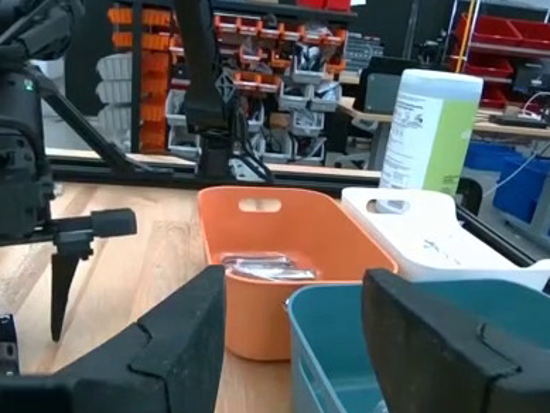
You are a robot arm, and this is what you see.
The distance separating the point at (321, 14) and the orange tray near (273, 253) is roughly 75 in.
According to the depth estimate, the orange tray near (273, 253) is 21 in from the camera.
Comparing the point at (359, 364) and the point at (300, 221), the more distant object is the point at (300, 221).
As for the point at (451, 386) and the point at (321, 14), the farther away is the point at (321, 14).
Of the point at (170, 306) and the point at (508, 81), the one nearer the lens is the point at (170, 306).
